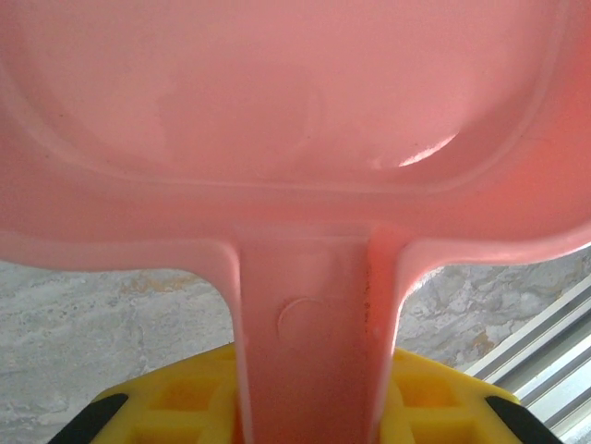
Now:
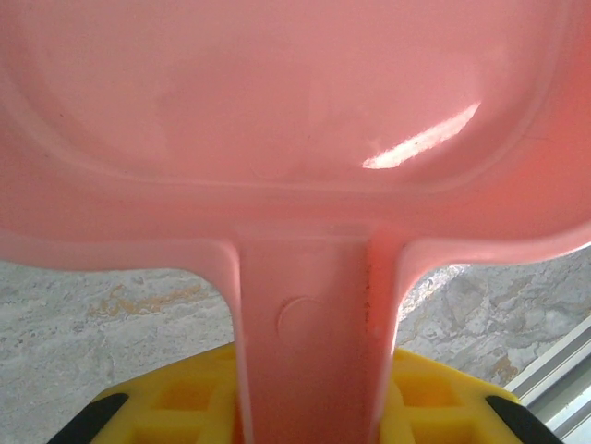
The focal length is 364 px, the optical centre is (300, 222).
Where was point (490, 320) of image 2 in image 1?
[471, 300]
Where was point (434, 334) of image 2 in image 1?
[421, 312]
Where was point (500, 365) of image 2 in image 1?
[479, 340]
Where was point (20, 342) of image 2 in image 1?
[65, 314]
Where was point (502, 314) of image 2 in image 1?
[482, 296]
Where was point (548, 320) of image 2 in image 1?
[522, 301]
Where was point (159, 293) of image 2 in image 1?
[181, 274]
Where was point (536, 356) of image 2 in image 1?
[510, 332]
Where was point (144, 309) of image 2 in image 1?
[168, 287]
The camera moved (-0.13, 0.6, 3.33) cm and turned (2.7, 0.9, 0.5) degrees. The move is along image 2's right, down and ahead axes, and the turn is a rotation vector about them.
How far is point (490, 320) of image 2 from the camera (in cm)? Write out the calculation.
Same point in image 1: (471, 300)
Lens distortion: small
With the camera's turn undone = (471, 300) rotated by (-2.7, -0.9, -0.5) degrees = (467, 316)
Shift in x = 467 - 490 = -23 px
Pixels from centre = 467 - 300 = 167 px
Depth = (focal length × move right - pixels from centre × move ahead) / shift = (364 × (-0.13) - 167 × 3.33) / (-23) = (-47.32 - 556.11) / (-23) = -603.43 / (-23) = 26.2 cm
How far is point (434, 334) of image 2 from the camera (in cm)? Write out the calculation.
Same point in image 1: (421, 312)
Lens distortion: small
With the camera's turn undone = (421, 312) rotated by (-2.7, -0.9, -0.5) degrees = (417, 329)
Shift in x = 417 - 434 = -17 px
Pixels from centre = 417 - 300 = 117 px
Depth = (focal length × move right - pixels from centre × move ahead) / shift = (364 × (-0.13) - 117 × 3.33) / (-17) = (-47.32 - 389.61) / (-17) = -436.93 / (-17) = 25.7 cm
